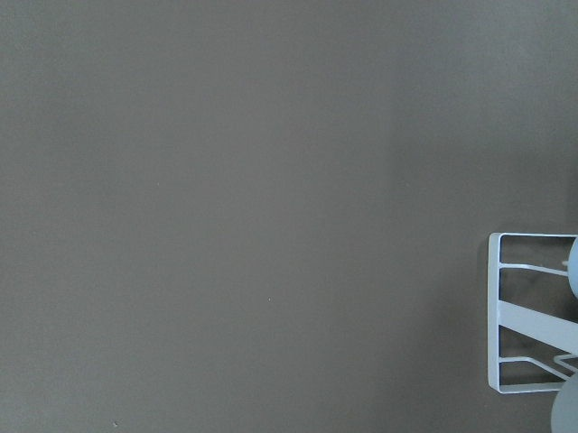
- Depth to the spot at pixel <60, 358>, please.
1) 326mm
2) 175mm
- 1
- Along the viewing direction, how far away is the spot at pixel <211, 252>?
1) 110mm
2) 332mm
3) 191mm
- 2
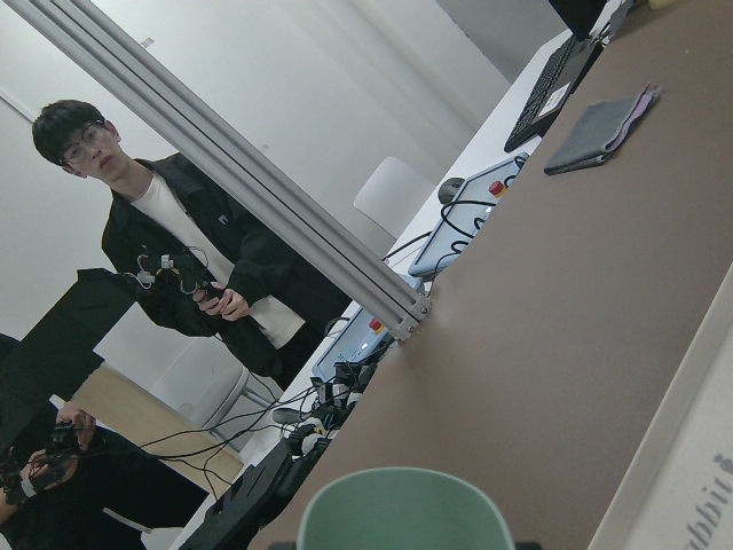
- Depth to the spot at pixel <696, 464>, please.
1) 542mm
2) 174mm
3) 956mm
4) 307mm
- 4
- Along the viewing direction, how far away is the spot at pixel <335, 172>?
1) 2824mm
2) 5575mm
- 1
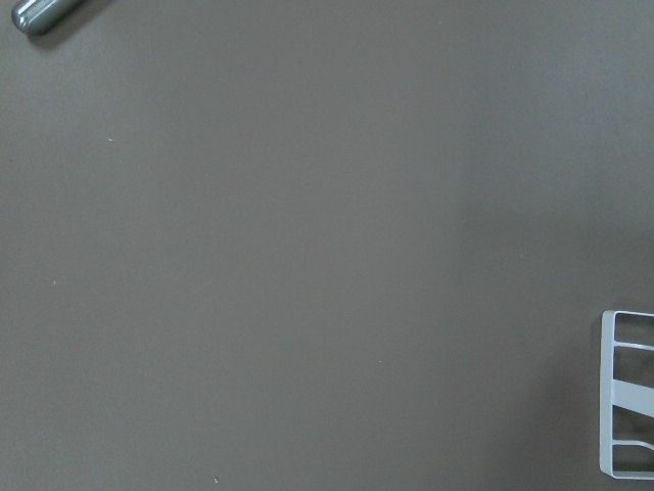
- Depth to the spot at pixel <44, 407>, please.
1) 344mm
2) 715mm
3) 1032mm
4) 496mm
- 1
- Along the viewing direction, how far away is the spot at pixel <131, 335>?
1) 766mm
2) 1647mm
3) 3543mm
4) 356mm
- 4
